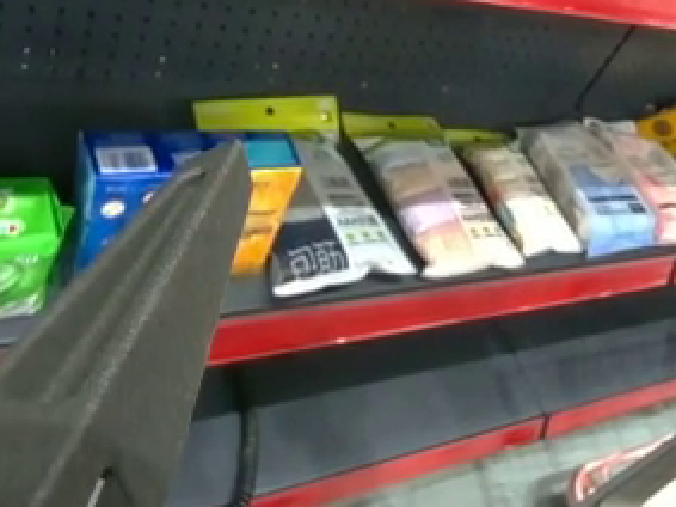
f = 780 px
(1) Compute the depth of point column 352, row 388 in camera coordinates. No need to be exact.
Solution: approx. 121 cm
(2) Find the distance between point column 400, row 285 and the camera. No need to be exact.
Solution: approx. 81 cm
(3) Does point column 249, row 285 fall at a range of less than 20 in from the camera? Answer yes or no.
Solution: no
